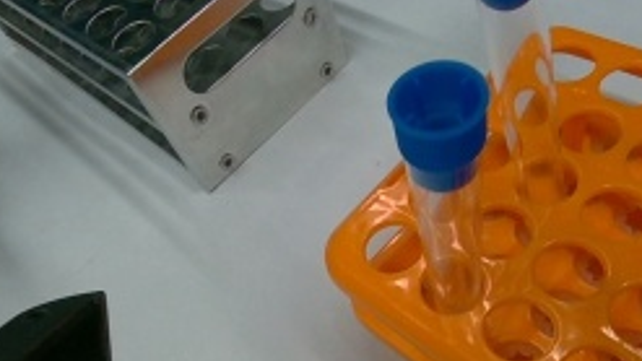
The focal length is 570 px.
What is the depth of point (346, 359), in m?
0.21
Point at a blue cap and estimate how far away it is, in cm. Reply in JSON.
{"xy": [437, 99], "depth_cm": 9.2}
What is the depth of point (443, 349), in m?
0.15
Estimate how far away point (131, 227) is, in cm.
27.8
